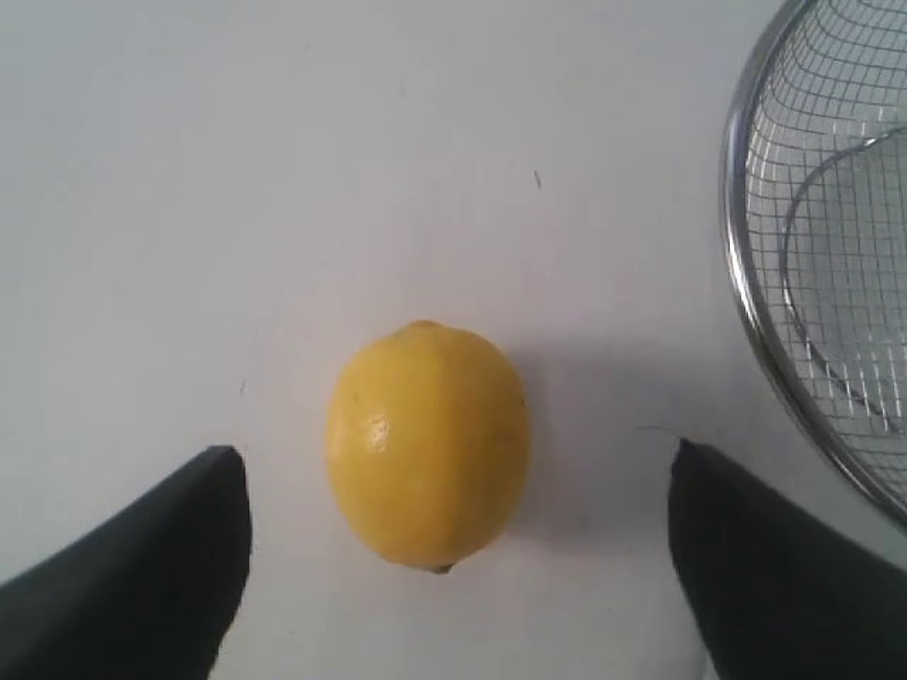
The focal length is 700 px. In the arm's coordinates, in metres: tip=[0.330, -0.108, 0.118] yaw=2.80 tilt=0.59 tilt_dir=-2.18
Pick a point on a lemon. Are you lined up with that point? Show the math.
Lemon: at (427, 414)
Spot straight below the gripper: (420, 481)
Gap right in the image: about 0.002 m
Gap up in the image: about 0.016 m
Image right, in the arm's axes = (cos(yaw), sin(yaw)) = (cos(2.80), sin(2.80)) = (-0.942, 0.335)
Image up, in the arm's axes = (-sin(yaw), cos(yaw)) = (-0.335, -0.942)
Move = gap right * image right + gap up * image up = 0.002 * (-0.942, 0.335) + 0.016 * (-0.335, -0.942) = (-0.007, -0.014) m
Target = tip + move = (0.330, -0.108) + (-0.007, -0.014) = (0.323, -0.122) m
Length of the move = sqrt((-0.007)^2 + (-0.014)^2) = 0.016 m
Lined up (within 0.02 m)? 0.016 < 0.02, so yes
